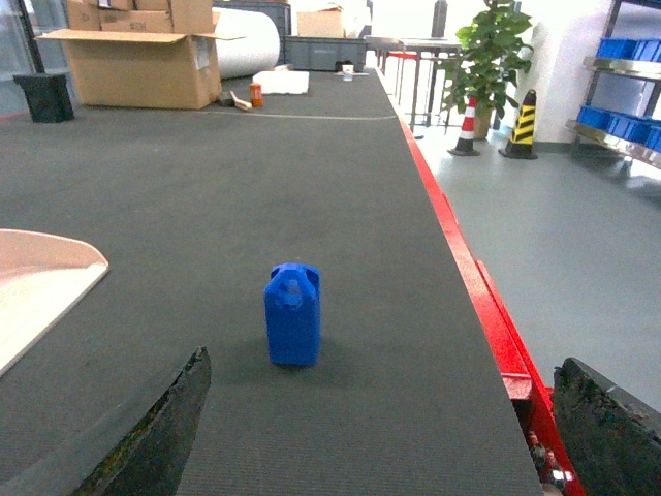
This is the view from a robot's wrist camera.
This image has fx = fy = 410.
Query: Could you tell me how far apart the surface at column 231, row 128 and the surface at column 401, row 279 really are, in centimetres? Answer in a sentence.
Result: The distance is about 93.8 cm.
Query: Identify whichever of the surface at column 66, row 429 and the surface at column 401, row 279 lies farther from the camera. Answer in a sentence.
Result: The surface at column 401, row 279 lies farther out.
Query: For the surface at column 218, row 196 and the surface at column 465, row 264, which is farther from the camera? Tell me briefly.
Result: The surface at column 218, row 196, by depth.
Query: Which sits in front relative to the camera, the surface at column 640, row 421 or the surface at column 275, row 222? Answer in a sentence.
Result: It looks like the surface at column 640, row 421 is nearer.
